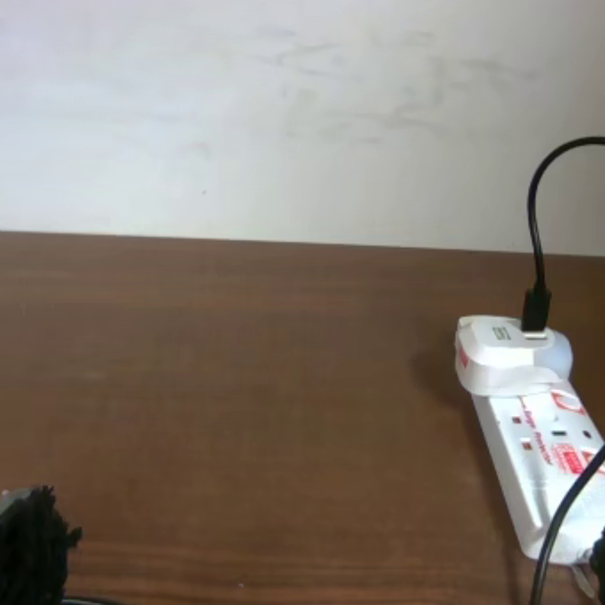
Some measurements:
The forward distance from the fingertips along the tool axis to the white adapter at (515,365) is 23cm.
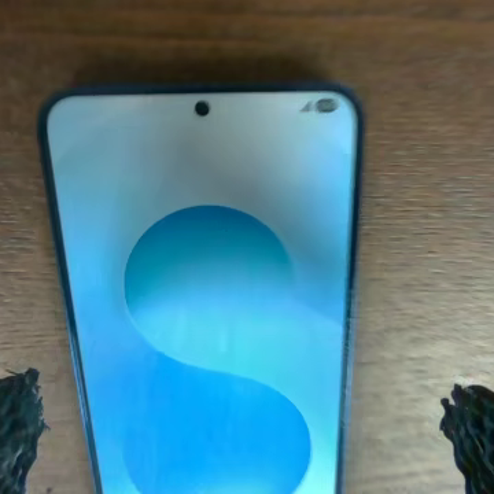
The forward distance from the fingertips along the tool axis to the phone at (202,176) is 3cm.
